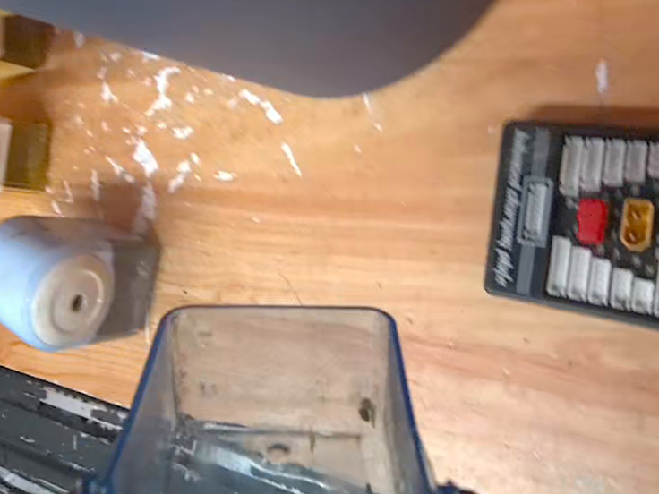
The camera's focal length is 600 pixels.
the point at (7, 33) z distance from camera: 39.4 centimetres
larger camera distance the point at (656, 225) or the point at (119, 334): the point at (119, 334)
the point at (440, 135) depth from viewpoint: 28.4 centimetres
3D distance between the point at (7, 33) and the point at (33, 123): 6.2 centimetres
the point at (531, 456) or the point at (33, 123) farther away: the point at (33, 123)
sensor-to-point at (568, 24) distance: 25.8 centimetres
